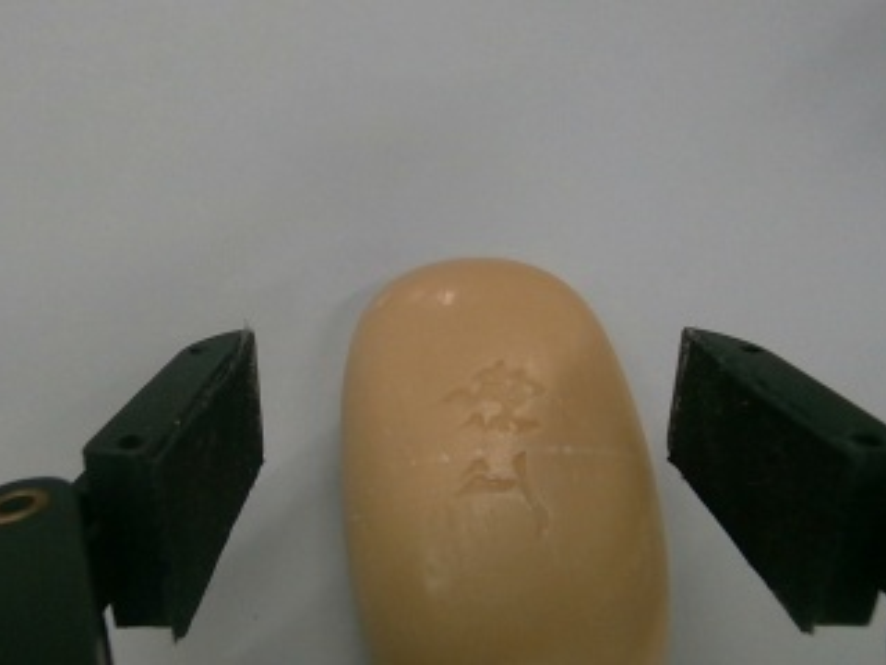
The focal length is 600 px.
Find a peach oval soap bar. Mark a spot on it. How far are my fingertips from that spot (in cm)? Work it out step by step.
Where the fingertips would meet: at (455, 372), depth ≈ 11.4 cm
Peach oval soap bar: at (508, 541), depth ≈ 9.8 cm
Ahead = object depth - fingertip depth = 9.8 - 11.4 = -1.6 cm
Right of the fingertips ≈ 0.7 cm
Down from the fingertips ≈ 2.7 cm
Straight-line distance = √(ahead² + right² + down²) = √((-1.6)² + 0.7² + 2.7²) = 3.2 cm
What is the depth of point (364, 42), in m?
0.193
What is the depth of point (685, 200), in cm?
16.2
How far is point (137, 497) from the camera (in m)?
0.066
